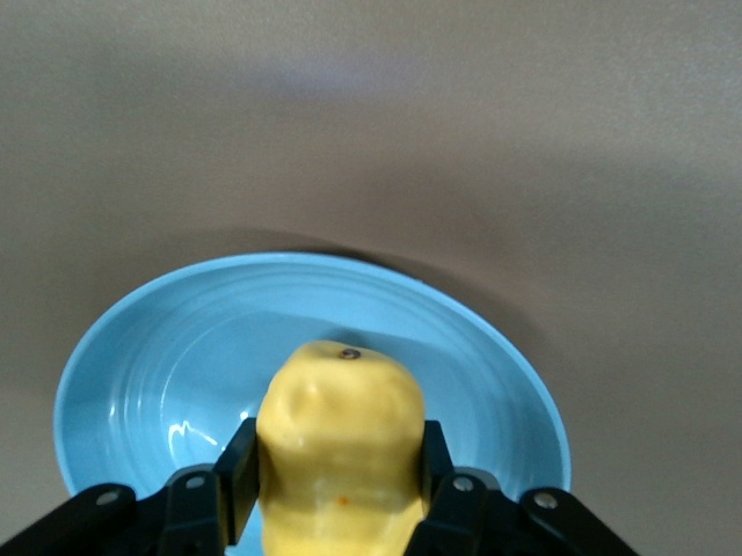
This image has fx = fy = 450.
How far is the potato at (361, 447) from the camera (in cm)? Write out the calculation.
True size ≈ 5.0 cm
Opposite edges: (260, 452), (421, 445)
Apparent size = √((421 - 260)² + (452 - 445)²) = 161 px
Depth = focal length · true size / apparent size = 450 · 5.0 / 161 = 14.0 cm
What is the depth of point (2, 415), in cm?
20.3
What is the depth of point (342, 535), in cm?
13.7
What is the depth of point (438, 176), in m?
0.148
